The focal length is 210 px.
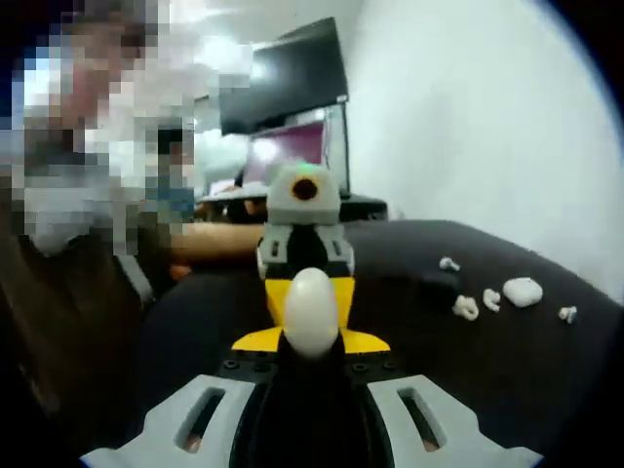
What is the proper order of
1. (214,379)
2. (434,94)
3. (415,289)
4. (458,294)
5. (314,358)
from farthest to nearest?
1. (434,94)
2. (415,289)
3. (458,294)
4. (314,358)
5. (214,379)

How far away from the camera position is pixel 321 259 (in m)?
0.189

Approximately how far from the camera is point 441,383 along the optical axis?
87mm

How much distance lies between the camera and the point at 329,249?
0.631 ft

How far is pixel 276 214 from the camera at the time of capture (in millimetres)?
214

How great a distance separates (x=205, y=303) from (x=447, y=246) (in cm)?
42.5

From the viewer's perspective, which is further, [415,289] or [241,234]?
[241,234]

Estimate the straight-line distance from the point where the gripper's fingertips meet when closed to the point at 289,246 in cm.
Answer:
9.1

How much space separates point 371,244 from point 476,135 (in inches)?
19.44

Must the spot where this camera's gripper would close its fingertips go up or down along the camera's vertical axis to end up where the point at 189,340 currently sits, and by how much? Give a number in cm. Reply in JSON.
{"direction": "down", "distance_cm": 3.5}

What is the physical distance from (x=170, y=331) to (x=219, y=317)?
54mm

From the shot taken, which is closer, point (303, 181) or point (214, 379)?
point (214, 379)

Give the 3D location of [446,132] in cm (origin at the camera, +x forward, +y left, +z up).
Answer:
(56.9, -49.0, 37.7)

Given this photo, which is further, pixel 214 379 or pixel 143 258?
pixel 143 258

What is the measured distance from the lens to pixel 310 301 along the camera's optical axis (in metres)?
0.090

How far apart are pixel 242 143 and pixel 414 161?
1977 mm

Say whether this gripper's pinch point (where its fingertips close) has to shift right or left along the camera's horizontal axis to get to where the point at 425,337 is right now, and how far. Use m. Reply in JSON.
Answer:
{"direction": "right", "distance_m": 0.080}

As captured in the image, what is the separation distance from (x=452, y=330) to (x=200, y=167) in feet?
8.849

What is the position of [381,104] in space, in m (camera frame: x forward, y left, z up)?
(1.098, -0.455, 0.852)

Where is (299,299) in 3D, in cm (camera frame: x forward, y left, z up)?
(9.1, 0.6, -2.9)

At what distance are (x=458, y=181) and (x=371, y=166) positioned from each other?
0.998 metres

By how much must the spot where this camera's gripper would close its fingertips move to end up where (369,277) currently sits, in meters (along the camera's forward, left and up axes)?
(0.125, -0.061, 0.002)

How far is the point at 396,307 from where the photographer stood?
7.20 inches

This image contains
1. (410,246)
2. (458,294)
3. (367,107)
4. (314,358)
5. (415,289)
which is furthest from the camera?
(367,107)

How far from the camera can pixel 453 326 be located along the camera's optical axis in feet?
0.454

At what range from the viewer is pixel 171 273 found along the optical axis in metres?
0.273

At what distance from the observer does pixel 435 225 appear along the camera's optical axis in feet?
1.783
